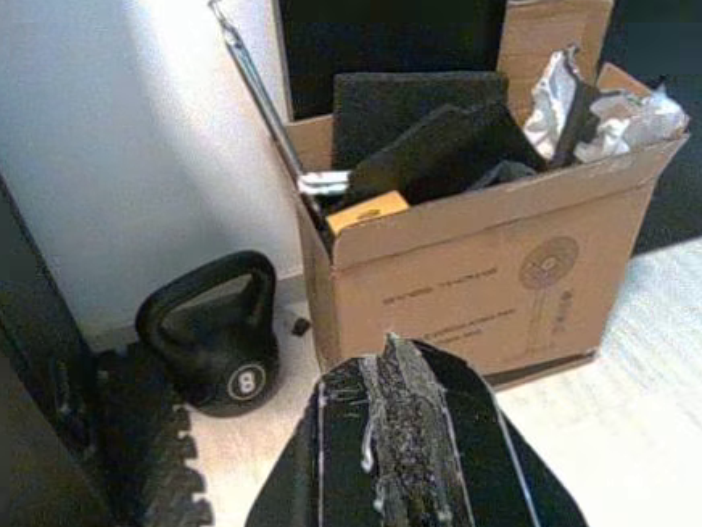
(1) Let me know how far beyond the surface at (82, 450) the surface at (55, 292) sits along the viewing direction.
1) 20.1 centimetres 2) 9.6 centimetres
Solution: 1
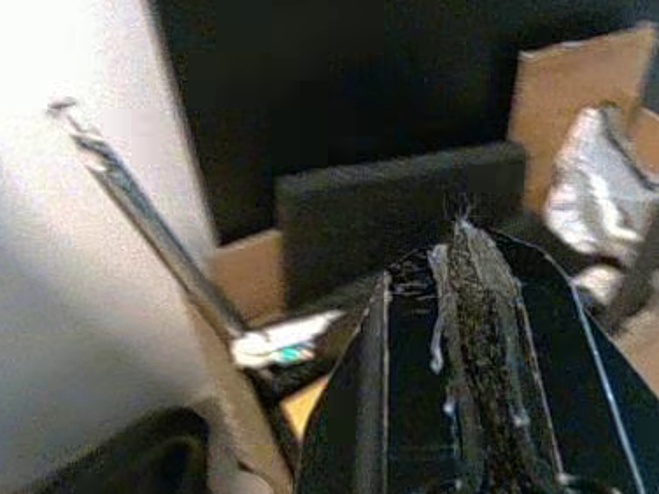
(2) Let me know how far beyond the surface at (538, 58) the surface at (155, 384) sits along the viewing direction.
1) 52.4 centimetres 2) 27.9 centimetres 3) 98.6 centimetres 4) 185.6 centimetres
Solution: 2
